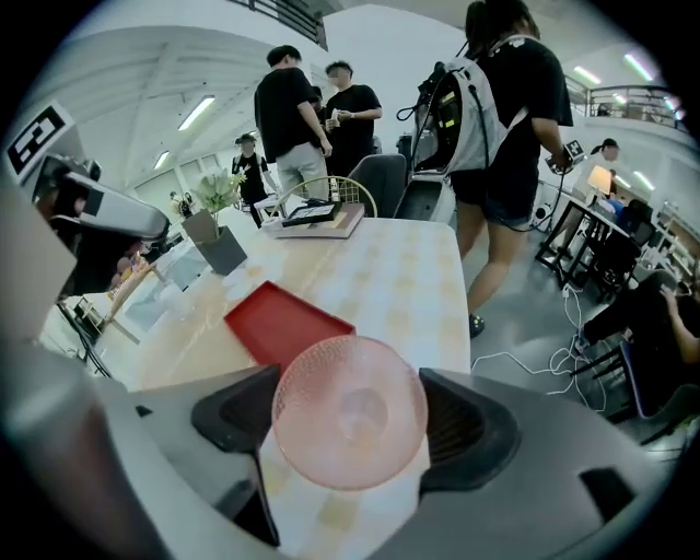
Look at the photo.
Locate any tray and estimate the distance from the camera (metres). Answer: (286, 322), 0.225 meters
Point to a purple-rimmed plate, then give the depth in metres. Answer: I don't see the purple-rimmed plate anywhere in the frame.
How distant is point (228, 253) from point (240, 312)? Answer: Somewhere around 0.199 meters.
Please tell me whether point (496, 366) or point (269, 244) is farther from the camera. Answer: Point (496, 366) is the more distant one.
